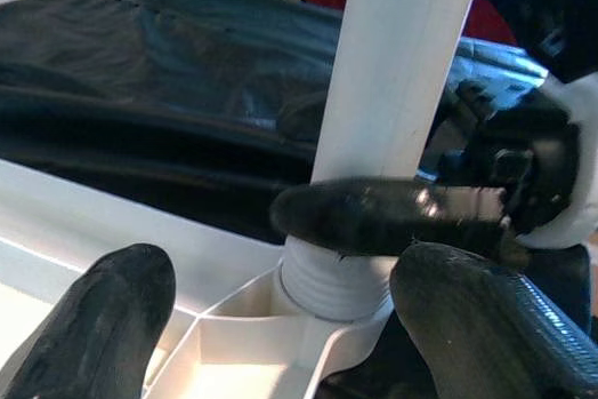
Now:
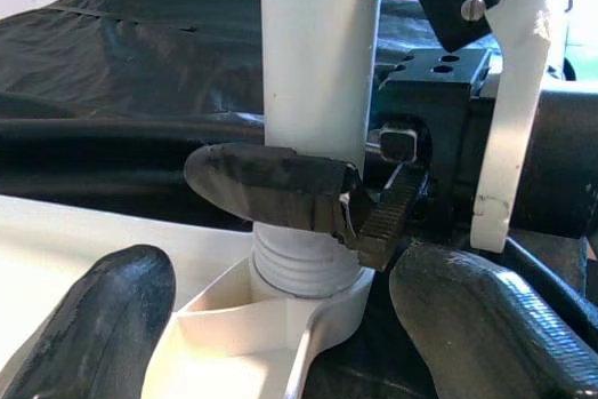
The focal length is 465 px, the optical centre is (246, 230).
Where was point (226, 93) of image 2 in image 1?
[258, 96]
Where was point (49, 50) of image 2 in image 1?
[87, 31]
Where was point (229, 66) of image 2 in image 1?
[263, 72]
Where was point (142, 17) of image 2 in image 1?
[180, 12]
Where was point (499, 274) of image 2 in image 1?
on the gripper
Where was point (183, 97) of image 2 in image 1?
[215, 95]
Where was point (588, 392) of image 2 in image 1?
on the gripper
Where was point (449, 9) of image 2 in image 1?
moved
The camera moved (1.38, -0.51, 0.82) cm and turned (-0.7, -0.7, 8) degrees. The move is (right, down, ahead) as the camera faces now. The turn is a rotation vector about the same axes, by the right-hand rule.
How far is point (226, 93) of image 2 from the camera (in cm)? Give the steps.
In image 1: (258, 96)
Lens distortion: small
Without the rotation = (258, 96) rotated by (0.7, 0.7, -8) degrees = (244, 89)
Parallax in x = 244 - 226 = 18 px
Pixels from centre = 244 - 246 = -2 px
Depth = (focal length * move right - pixels from centre * move ahead) / parallax = (465 * 1.38 - (-2) * 0.82) / 18 = (641.7 - (-1.64)) / 18 = 643.34 / 18 = 35.7 cm
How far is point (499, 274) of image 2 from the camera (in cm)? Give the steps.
In image 1: it moves with the camera, so can't triangulate
Depth by eye: about 7.3 cm
